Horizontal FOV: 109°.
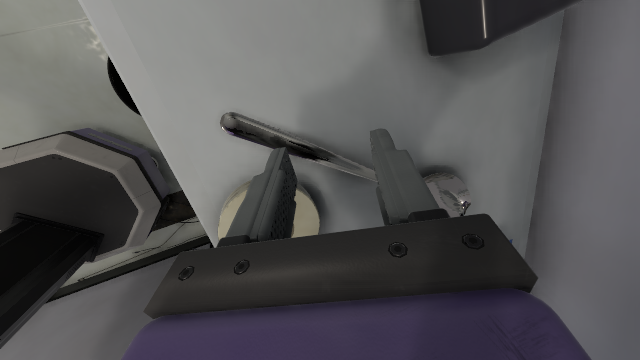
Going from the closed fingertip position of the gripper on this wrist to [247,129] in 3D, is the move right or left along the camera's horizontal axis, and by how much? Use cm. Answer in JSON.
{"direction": "left", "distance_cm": 6.5}

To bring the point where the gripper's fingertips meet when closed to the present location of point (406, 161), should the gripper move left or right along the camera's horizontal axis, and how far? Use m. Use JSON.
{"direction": "right", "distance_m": 0.032}

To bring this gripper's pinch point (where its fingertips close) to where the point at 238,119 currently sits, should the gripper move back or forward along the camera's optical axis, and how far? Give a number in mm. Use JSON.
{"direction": "forward", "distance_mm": 27}

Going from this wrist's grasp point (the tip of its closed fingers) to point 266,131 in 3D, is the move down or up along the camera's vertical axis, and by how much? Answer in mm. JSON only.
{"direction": "up", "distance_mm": 25}

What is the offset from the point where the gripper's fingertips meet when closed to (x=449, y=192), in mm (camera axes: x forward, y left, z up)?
(111, -140, -29)

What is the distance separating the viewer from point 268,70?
17.6 centimetres

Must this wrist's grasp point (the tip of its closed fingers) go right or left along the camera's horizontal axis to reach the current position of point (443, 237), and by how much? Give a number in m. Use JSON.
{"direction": "right", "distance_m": 0.024}

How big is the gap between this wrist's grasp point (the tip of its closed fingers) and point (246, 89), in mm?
87

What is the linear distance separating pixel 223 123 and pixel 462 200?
0.260m

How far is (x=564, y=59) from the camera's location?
264 mm

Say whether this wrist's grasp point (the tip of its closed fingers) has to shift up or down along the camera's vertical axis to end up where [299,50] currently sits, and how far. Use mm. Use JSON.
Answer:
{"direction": "up", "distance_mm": 84}

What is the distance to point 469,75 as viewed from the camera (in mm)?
226

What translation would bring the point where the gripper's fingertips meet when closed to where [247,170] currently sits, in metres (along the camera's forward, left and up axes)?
(0.045, 0.069, -0.007)

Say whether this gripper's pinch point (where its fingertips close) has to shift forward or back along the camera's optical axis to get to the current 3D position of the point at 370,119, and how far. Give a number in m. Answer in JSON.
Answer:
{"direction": "forward", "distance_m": 0.060}

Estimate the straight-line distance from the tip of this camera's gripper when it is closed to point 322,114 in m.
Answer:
0.062

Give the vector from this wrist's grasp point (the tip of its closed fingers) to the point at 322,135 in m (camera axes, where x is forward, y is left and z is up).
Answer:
(0.053, 0.005, 0.025)

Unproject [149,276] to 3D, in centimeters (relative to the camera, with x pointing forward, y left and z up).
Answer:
(106.6, 78.5, -44.5)

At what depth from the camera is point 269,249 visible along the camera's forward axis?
0.069m
